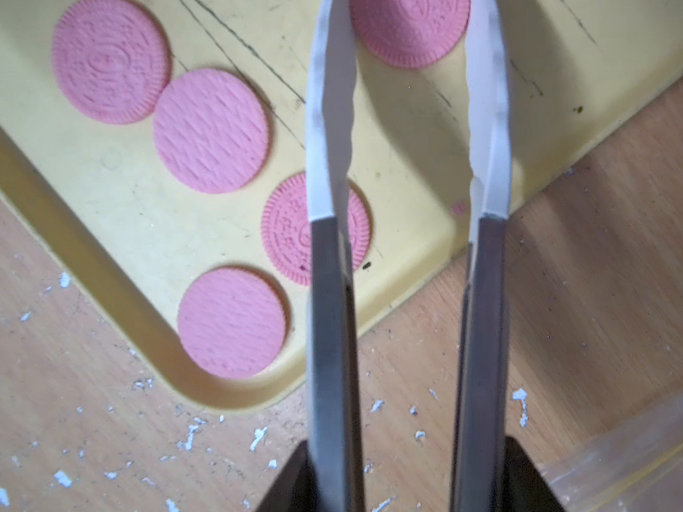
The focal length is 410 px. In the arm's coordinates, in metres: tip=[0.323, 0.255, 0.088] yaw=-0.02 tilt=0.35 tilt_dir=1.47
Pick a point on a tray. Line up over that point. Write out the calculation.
Tray: pixel (586, 10)
Going straight down, the gripper lands at: (393, 332)
Gap right in the image ≈ 0.071 m
Gap up in the image ≈ 0.118 m
Image right, in the arm's axes = (cos(yaw), sin(yaw)) = (cos(-0.02), sin(-0.02)) = (1.000, -0.020)
Image up, in the arm's axes = (-sin(yaw), cos(yaw)) = (0.020, 1.000)
Move = gap right × image right + gap up × image up = 0.071 × (1.000, -0.020) + 0.118 × (0.020, 1.000) = (0.073, 0.117) m
New position = tip + move = (0.323, 0.255) + (0.073, 0.117) = (0.396, 0.372) m
Distance to move = √(0.073² + 0.117²) = 0.138 m
Lined up before the move (within 0.02 m)? 0.138 ≥ 0.02, so no
